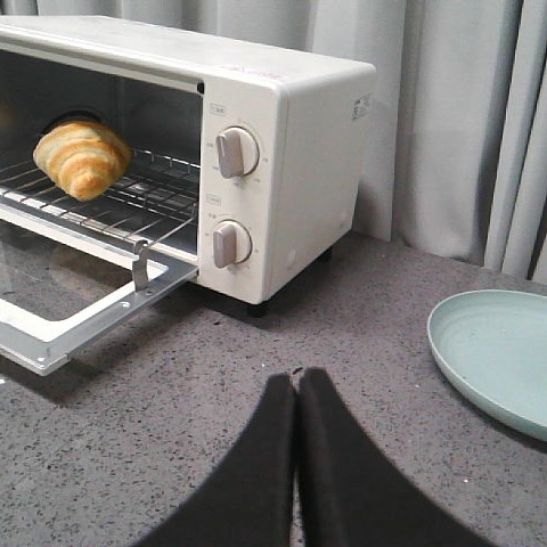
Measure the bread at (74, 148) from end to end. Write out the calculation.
Real size: about 7.7 cm
Edge pixels: (54, 128), (111, 184)
Size in pixels = sqrt((111 - 54)^2 + (184 - 128)^2) = 80 px
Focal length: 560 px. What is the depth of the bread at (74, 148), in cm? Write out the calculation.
Depth = focal length * real size / size in pixels = 560 * 7.7 / 80 = 53.9 cm
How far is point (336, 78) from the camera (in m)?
0.47
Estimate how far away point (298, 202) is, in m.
0.47
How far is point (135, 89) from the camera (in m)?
0.65
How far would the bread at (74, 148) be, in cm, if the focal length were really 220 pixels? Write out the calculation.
Depth = focal length * real size / size in pixels = 220 * 7.7 / 80 = 21.2 cm
